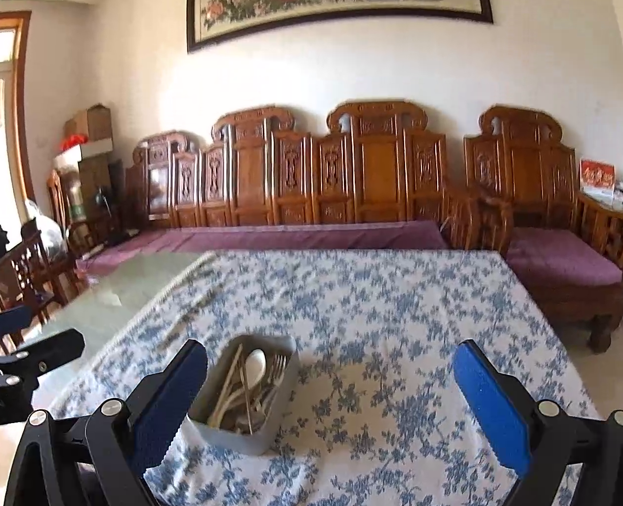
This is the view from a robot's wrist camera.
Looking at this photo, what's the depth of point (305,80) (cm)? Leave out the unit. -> 148.8
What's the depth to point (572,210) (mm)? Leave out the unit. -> 1194
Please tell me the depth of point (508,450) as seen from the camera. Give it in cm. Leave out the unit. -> 6.0
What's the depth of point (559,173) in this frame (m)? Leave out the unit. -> 1.206
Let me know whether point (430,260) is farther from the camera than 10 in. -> Yes.
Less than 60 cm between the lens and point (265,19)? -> No.
